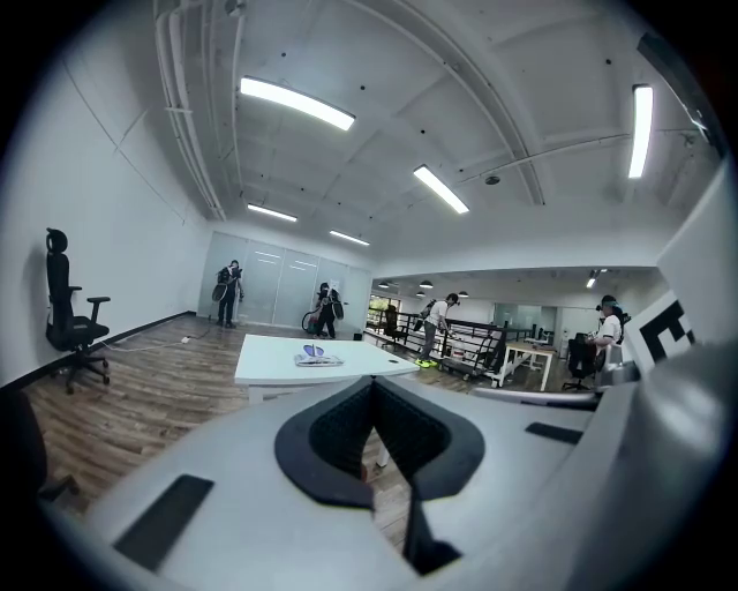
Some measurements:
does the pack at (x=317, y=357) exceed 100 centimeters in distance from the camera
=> No.
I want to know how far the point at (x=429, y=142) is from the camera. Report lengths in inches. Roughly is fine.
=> Depth: 84 inches.
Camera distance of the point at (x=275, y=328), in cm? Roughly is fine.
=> Maybe 447 centimeters.
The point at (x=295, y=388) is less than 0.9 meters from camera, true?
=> Yes.
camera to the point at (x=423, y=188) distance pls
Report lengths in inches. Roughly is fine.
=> The depth is 132 inches.
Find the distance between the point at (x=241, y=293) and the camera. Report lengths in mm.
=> Roughly 4139 millimeters.
